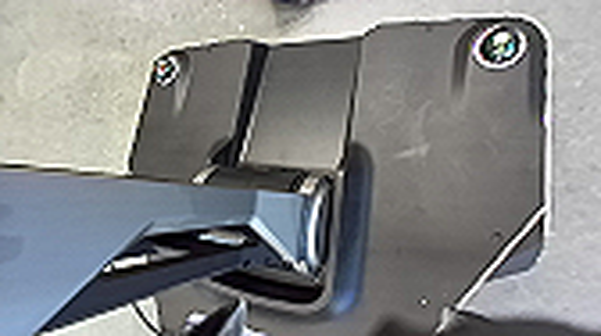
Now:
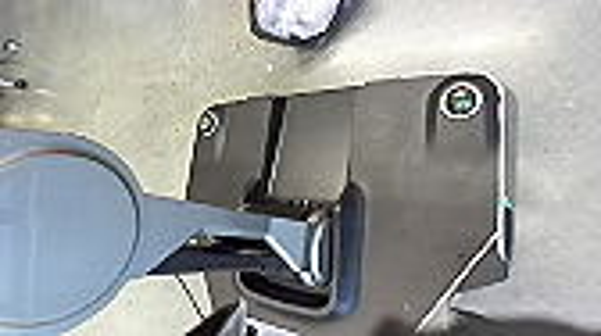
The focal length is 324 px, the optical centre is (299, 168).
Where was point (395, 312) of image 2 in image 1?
[408, 307]
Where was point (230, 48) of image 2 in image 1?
[195, 1]
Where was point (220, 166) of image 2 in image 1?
[178, 123]
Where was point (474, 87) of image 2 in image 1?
[516, 30]
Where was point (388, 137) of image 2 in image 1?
[403, 90]
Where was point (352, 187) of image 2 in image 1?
[357, 150]
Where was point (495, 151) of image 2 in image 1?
[541, 108]
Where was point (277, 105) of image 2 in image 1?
[257, 52]
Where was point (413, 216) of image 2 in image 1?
[434, 186]
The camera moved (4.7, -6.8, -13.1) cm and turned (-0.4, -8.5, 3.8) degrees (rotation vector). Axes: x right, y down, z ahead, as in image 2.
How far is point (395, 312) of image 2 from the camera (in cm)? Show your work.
Match in image 1: (408, 307)
Lens distortion: small
Without the rotation = (408, 307) rotated by (0.4, 8.5, -3.8) degrees = (474, 304)
Parallax in x = 474 - 395 = 79 px
Pixels from centre = 474 - 299 = 175 px
Depth = (focal length * move right - pixels from centre * move ahead) / parallax = (324 * 4.7 - 175 * (-13.1)) / 79 = (1522.8 - (-2292.5)) / 79 = 3815.3 / 79 = 48.3 cm
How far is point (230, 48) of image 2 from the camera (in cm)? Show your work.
Match in image 1: (195, 1)
Lens distortion: small
Without the rotation = (195, 1) rotated by (0.4, 8.5, -3.8) degrees = (235, 10)
Parallax in y = 10 - 48 = -38 px
Pixels from centre = 10 - 168 = -158 px
Depth = (focal length * move down - pixels from centre * move ahead) / parallax = (324 * (-6.8) - (-158) * (-13.1)) / (-38) = (-2203.2 - 2069.8) / (-38) = -4273 / (-38) = 112.4 cm
